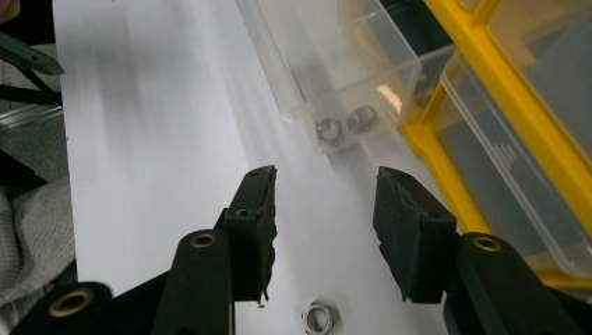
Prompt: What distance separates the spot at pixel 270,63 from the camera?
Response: The spot at pixel 270,63 has a depth from the camera of 177 mm.

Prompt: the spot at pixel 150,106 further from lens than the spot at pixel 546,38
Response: yes

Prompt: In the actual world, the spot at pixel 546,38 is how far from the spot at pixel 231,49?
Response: The spot at pixel 546,38 and the spot at pixel 231,49 sit about 269 mm from each other.

